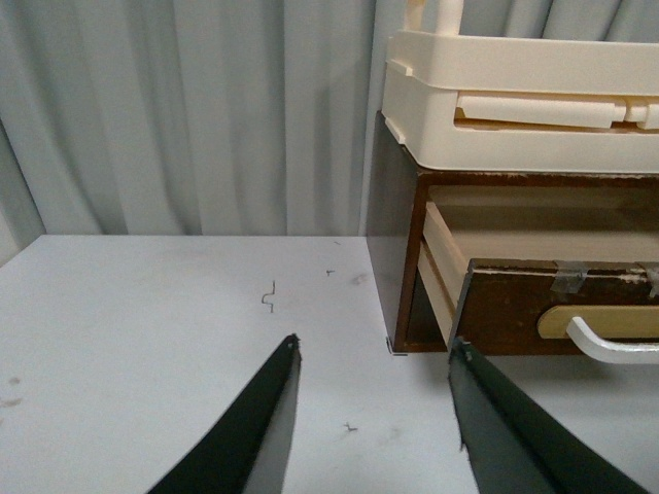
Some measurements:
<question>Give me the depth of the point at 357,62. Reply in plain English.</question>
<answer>Seen from the camera, the point at 357,62 lies at a depth of 55.1 centimeters.</answer>
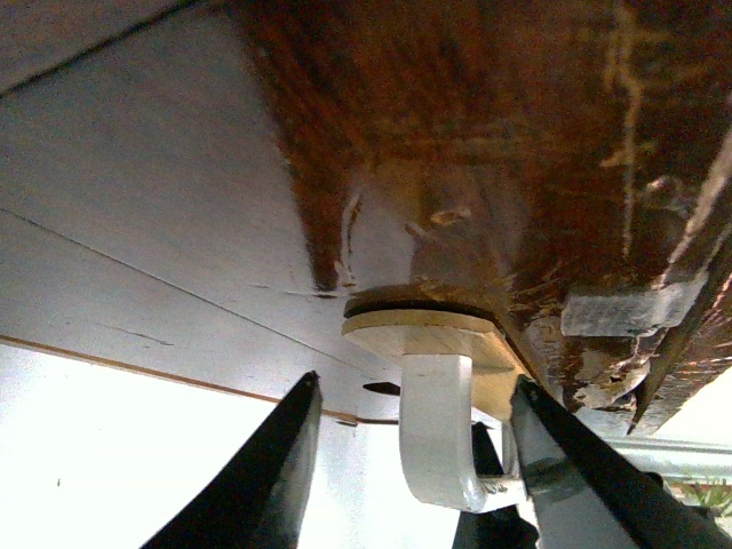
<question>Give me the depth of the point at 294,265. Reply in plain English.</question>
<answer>Seen from the camera, the point at 294,265 lies at a depth of 7.5 centimeters.</answer>
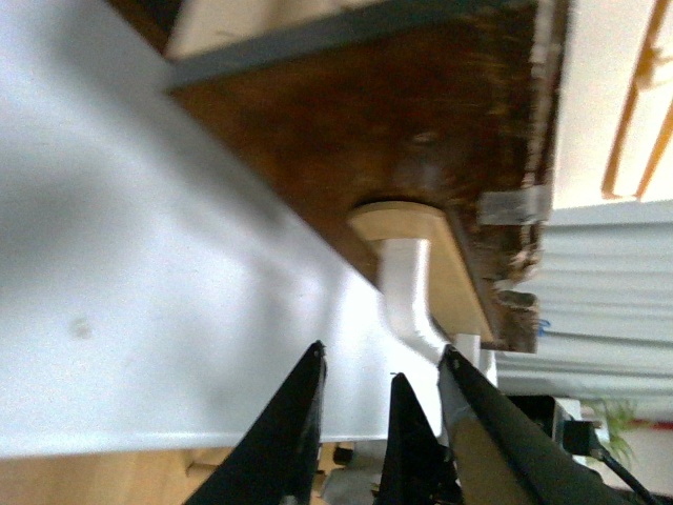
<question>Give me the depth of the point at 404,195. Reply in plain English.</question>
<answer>Seen from the camera, the point at 404,195 lies at a depth of 11.4 centimeters.</answer>
